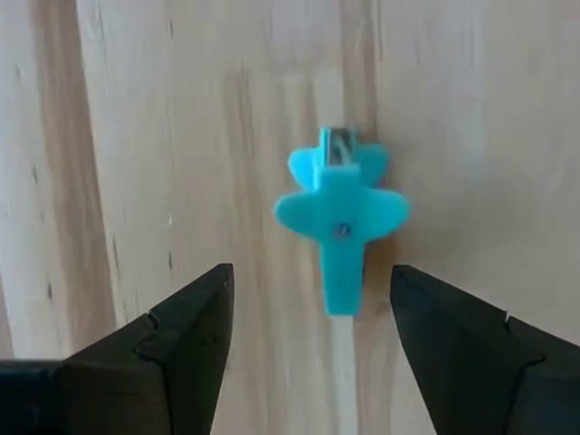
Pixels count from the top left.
estimated depth of the surface at (x=82, y=193): 14 cm
nearer to lens (the surface at (x=59, y=330) / the teal staple remover at (x=341, y=224)): the teal staple remover at (x=341, y=224)
measured depth of the surface at (x=39, y=120): 14 cm
the surface at (x=384, y=114) to the teal staple remover at (x=341, y=224) dist: 5 cm
